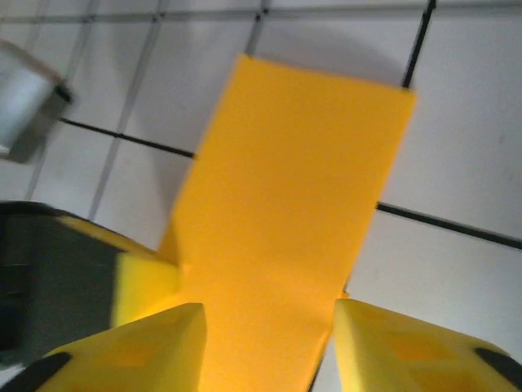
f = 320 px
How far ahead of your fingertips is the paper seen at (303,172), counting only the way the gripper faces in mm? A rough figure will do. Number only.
92

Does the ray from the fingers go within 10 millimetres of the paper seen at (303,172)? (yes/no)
No

